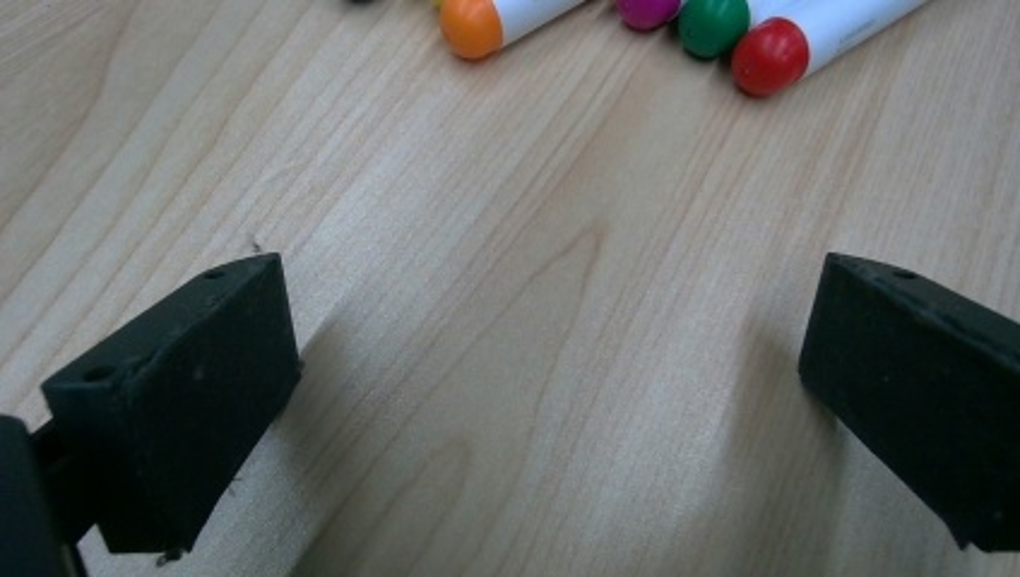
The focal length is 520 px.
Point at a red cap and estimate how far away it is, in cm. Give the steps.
Pixel: (771, 54)
Opposite edges: (752, 29), (785, 85)
Span in pixels = √((785 - 752)² + (85 - 29)²) = 65 px
True span ≈ 1.4 cm
Depth = focal length · true span / span in pixels = 520 · 1.4 / 65 = 11.2 cm
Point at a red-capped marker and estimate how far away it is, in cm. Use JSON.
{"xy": [816, 30], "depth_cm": 10.8}
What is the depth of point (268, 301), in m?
0.07
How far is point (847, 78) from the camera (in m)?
0.12
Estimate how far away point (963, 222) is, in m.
0.11
